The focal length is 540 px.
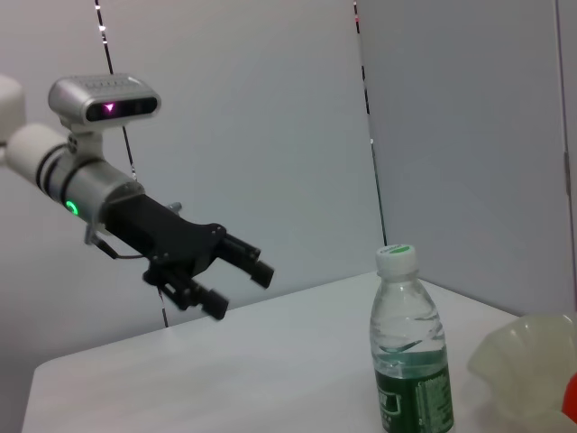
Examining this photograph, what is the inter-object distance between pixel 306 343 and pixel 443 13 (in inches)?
18.24

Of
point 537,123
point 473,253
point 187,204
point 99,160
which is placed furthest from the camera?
point 187,204

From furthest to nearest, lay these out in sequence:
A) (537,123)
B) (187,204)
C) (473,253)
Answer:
(187,204) → (473,253) → (537,123)

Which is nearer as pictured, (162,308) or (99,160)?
(99,160)

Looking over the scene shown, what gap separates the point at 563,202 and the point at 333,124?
0.413 meters

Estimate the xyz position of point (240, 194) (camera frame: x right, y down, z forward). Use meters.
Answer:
(-0.089, -0.038, 0.890)

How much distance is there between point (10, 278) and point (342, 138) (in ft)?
1.816

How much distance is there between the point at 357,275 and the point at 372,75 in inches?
13.67

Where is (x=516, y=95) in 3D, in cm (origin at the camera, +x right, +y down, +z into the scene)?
(25.2, -13.9, 62.7)

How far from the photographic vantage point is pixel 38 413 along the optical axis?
0.649m

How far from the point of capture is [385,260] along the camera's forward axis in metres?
0.427

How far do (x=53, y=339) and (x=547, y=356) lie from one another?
0.677m

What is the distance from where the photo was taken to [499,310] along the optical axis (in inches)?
29.02

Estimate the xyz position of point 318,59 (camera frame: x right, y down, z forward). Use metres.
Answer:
(0.039, -0.257, 0.889)

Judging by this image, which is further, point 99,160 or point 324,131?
point 324,131

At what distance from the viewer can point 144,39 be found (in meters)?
0.806

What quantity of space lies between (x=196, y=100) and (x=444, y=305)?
47.9 cm

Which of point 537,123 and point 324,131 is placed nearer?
point 537,123

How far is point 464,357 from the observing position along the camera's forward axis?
24.58 inches

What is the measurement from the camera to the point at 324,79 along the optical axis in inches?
35.31

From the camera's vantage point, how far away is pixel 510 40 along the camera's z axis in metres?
0.617

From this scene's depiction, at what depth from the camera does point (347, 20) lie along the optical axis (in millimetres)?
893

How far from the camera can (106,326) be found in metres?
0.856
